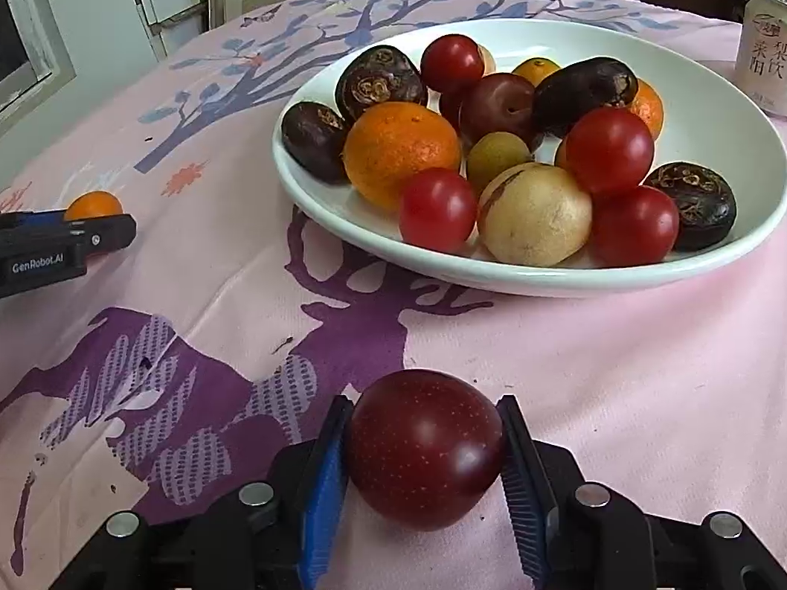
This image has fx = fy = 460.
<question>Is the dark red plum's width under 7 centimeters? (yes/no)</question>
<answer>yes</answer>
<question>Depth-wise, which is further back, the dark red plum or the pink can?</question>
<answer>pink can</answer>
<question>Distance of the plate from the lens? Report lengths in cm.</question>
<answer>18.4</answer>
